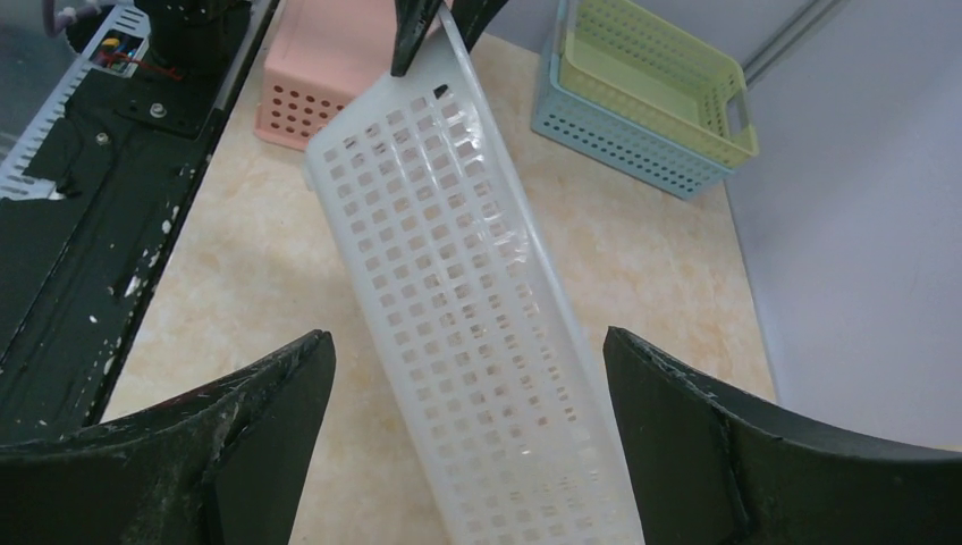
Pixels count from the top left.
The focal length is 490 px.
Tell me if the tool tip is pointed at the basket near (x=496, y=377) with no more than 4.2 cm of miss. Return a boolean.
false

Horizontally speaking, is the pink container near (x=331, y=48) right of the tool tip? Return a boolean.
false

How far ahead of the fingertips is the pink container near (x=331, y=48), measured along the gripper's pointing direction in cm? No need to be exact.
about 40 cm

